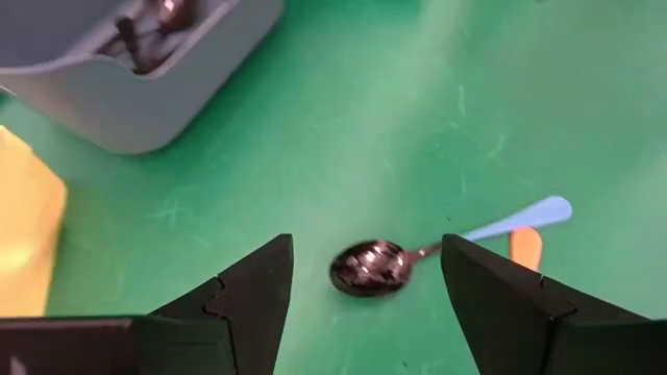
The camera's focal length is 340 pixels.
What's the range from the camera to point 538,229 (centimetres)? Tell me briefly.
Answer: Point 538,229 lies at roughly 25.6 centimetres from the camera.
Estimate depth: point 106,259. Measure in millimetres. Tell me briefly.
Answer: The depth of point 106,259 is 248 millimetres.
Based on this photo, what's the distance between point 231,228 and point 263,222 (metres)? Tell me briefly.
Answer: The distance of point 231,228 from point 263,222 is about 0.024 metres.
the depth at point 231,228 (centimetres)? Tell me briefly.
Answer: The z-distance from the camera to point 231,228 is 25.8 centimetres.
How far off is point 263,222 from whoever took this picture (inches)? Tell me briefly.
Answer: From the lens, point 263,222 is about 10.2 inches away.
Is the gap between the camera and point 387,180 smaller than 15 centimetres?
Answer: no
